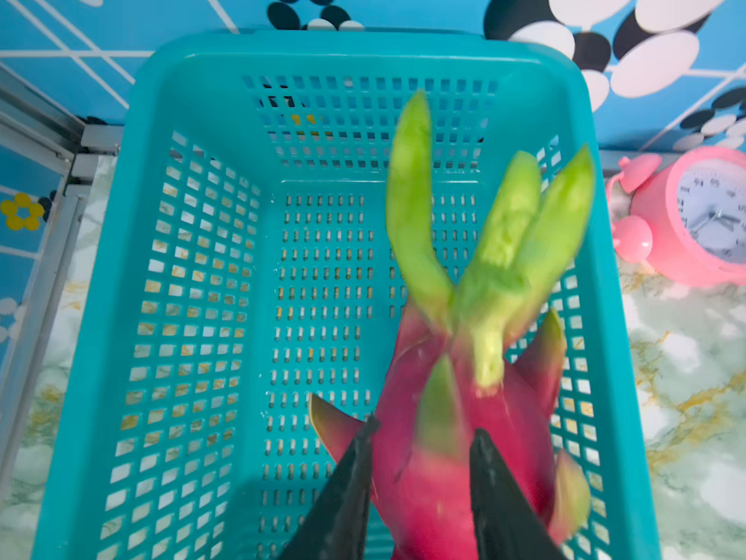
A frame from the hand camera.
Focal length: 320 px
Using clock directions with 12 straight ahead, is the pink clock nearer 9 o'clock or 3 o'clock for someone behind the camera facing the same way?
3 o'clock
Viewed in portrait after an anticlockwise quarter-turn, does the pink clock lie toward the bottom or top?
top
